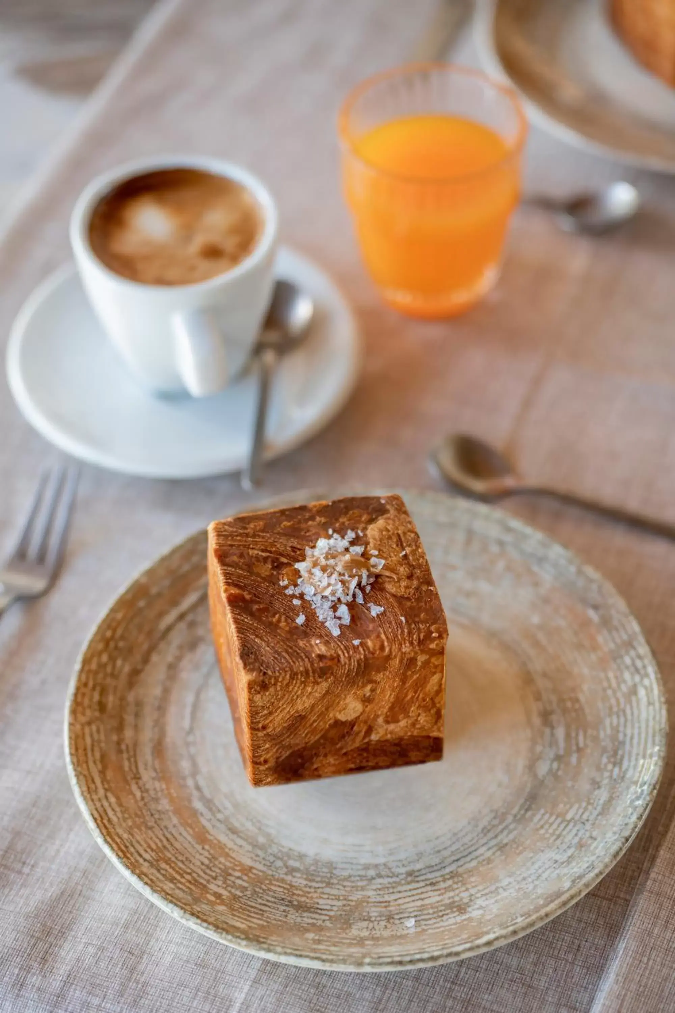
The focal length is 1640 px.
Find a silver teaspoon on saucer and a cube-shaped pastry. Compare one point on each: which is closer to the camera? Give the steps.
Silver teaspoon on saucer: pixel (267, 360), depth ≈ 69.7 cm
Cube-shaped pastry: pixel (328, 637), depth ≈ 54.3 cm
Depths: 54.3 < 69.7
Closer: cube-shaped pastry
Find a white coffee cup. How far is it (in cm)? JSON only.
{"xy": [179, 312], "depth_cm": 65.5}
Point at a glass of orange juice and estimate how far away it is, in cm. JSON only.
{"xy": [432, 181], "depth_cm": 68.8}
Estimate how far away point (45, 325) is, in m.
0.712
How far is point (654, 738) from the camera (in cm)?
55.6
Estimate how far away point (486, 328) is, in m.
0.737
